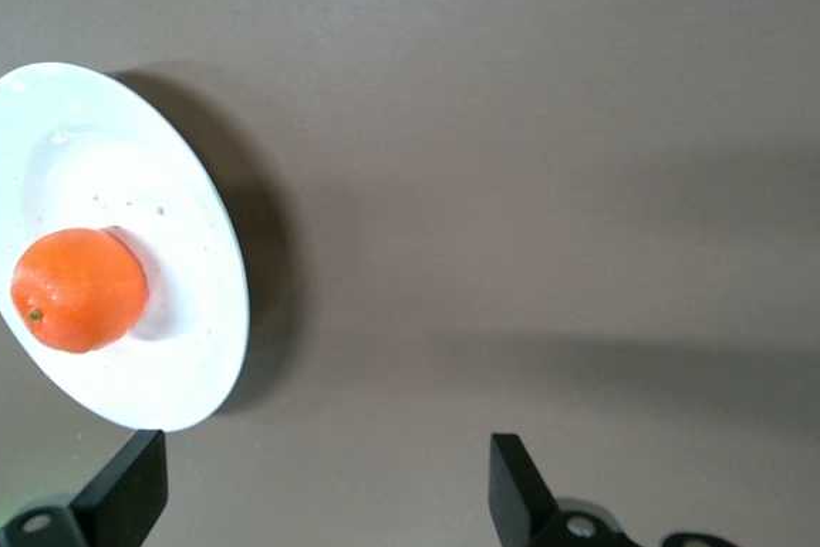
Query: Sideways and up-down adjustment to point the claw at the orange?
Result: left 15.2 centimeters and up 1.7 centimeters
Query: What move in the gripper's own frame would carry the fingertips to the plate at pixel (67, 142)?
Result: left 17.2 centimeters, up 10.2 centimeters and forward 18.5 centimeters
Query: At what distance from the camera does the orange appear?
Result: 31.1 centimeters
